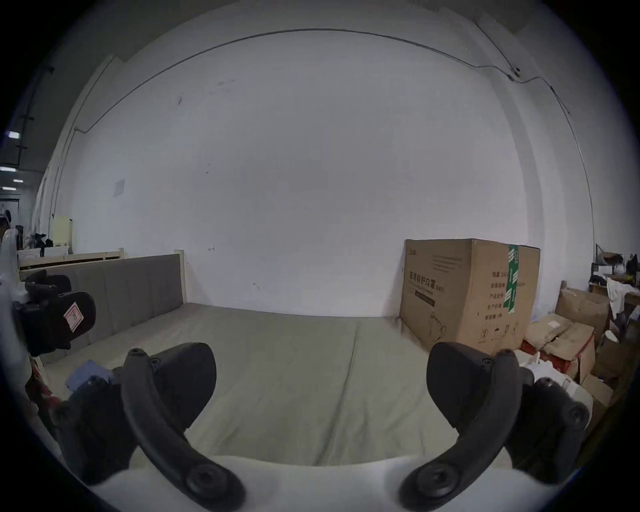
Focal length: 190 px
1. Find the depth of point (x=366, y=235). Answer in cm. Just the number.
111.9
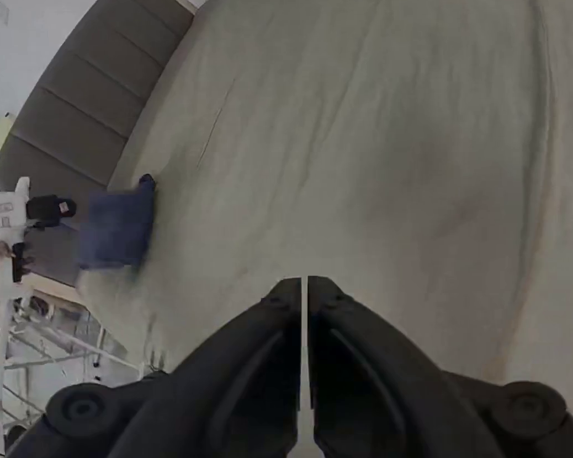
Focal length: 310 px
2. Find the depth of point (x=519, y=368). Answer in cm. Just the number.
16.5
